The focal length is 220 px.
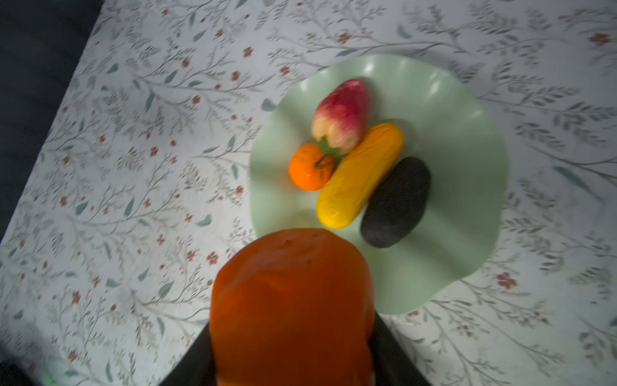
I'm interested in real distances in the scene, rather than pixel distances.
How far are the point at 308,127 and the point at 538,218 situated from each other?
0.796 ft

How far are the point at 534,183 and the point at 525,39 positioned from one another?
150 mm

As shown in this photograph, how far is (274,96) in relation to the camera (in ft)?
1.016

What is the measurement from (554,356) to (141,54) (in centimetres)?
66.8

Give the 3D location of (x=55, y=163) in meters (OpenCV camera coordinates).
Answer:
(-0.468, -0.044, 0.416)

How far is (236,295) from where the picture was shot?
63 millimetres

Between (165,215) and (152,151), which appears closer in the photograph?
(165,215)

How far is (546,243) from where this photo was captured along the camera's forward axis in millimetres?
203

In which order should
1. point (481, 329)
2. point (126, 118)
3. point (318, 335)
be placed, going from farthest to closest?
1. point (126, 118)
2. point (481, 329)
3. point (318, 335)

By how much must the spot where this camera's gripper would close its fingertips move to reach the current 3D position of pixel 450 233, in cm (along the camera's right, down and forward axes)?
(13.6, -1.3, 9.7)

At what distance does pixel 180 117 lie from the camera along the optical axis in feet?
1.149

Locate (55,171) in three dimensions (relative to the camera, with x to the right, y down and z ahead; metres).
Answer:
(-0.464, -0.030, 0.412)

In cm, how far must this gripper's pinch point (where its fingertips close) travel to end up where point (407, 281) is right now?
13.5

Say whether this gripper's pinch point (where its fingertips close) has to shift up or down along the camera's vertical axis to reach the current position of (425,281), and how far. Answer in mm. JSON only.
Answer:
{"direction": "down", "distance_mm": 20}

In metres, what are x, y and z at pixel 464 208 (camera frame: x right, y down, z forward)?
(0.144, 0.017, 0.187)

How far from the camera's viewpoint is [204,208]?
310 millimetres

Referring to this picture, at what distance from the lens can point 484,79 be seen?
9.46 inches

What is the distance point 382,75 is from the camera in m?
0.217

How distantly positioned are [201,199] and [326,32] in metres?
0.285

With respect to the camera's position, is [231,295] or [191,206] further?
[191,206]

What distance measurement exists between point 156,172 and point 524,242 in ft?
1.536

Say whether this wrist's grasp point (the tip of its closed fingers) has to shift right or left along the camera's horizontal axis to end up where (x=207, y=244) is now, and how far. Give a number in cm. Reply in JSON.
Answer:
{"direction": "left", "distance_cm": 12.4}

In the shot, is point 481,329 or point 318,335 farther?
point 481,329

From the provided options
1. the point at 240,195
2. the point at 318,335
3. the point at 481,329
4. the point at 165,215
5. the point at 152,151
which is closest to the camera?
the point at 318,335

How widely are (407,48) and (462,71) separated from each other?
6.7 centimetres

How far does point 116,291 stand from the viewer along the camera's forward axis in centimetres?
32.7

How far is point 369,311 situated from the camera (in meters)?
0.068
